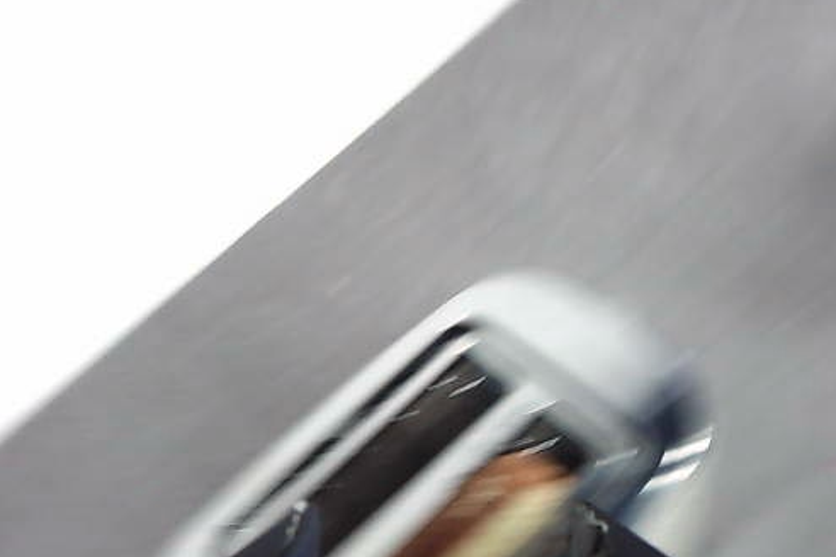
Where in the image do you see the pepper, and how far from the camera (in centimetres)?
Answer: I don't see any pepper in this image.
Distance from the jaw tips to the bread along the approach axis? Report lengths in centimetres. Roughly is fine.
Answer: 12 cm ahead.
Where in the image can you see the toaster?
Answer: <451, 508>
